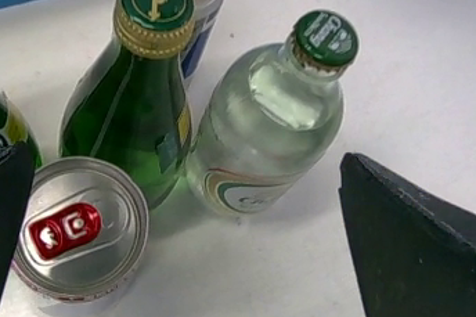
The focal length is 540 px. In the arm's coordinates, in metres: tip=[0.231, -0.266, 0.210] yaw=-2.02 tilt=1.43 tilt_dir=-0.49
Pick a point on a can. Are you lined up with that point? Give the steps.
Can: at (86, 222)
Going straight down, the gripper lands at: (147, 230)
Offset right in the picture ≈ -0.023 m
Offset up in the picture ≈ 0.001 m
Picture right, in the arm's axes = (cos(yaw), sin(yaw)) = (cos(-2.02), sin(-2.02)) = (-0.434, -0.901)
Picture up, in the arm's axes = (-sin(yaw), cos(yaw)) = (0.901, -0.434)
Move = offset right × picture right + offset up × picture up = -0.023 × (-0.434, -0.901) + 0.001 × (0.901, -0.434) = (0.011, 0.020) m
New position = tip + move = (0.231, -0.266) + (0.011, 0.020) = (0.242, -0.246) m
Distance to move = √(0.011² + 0.020²) = 0.023 m
Lined up (within 0.02 m)? 0.023 ≥ 0.02, so no
